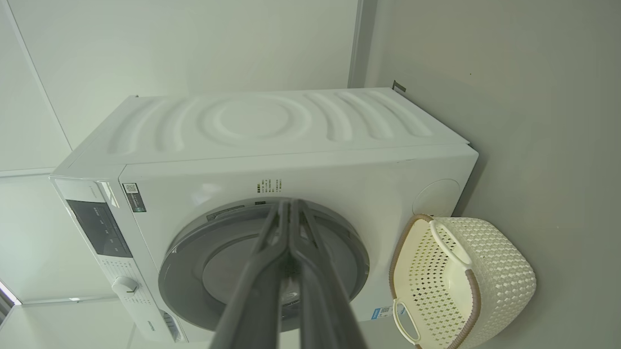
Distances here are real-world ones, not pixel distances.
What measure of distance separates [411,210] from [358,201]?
134 millimetres

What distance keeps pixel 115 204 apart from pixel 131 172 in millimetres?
68

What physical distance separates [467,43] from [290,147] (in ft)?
1.511

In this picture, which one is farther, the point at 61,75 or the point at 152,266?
the point at 61,75

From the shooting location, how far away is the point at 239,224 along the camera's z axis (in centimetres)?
51.6

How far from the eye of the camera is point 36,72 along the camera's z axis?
34.22 inches

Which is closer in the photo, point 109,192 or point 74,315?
point 109,192

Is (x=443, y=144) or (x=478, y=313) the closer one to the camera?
(x=478, y=313)

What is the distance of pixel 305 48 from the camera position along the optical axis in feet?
3.284

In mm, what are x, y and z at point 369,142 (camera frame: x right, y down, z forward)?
(124, -69, 600)

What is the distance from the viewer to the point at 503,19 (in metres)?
0.535

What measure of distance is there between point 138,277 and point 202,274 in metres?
0.134

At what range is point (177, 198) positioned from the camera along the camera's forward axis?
0.486m

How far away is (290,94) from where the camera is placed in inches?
31.60

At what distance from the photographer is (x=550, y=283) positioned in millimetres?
471

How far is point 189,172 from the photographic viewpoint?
464 mm

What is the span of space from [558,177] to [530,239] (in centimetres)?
12.1

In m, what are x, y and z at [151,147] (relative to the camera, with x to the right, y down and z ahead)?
(-0.303, -0.052, 0.509)

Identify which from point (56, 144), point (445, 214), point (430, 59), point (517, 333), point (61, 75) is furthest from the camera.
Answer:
point (56, 144)

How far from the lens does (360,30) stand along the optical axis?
101.2 centimetres

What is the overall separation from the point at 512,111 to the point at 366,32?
670mm

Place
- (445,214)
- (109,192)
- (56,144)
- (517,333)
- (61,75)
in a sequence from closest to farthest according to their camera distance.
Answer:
(109,192) < (517,333) < (445,214) < (61,75) < (56,144)

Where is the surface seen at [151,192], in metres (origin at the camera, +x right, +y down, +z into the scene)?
(-0.277, 0.031, 0.467)
